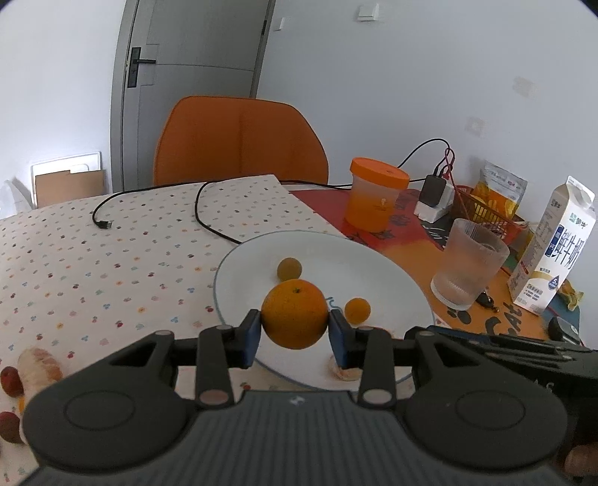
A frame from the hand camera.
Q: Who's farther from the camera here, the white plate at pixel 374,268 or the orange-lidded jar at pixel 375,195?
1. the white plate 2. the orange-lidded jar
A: 2
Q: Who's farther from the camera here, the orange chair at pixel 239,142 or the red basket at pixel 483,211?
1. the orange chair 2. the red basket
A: 1
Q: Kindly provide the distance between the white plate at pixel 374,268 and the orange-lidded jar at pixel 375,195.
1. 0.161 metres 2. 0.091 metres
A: 1
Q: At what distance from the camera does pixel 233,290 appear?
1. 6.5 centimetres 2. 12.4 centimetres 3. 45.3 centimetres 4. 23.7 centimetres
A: 4
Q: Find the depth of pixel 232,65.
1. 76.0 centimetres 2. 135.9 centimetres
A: 2
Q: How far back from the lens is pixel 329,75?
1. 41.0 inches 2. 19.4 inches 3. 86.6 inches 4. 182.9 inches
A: 1
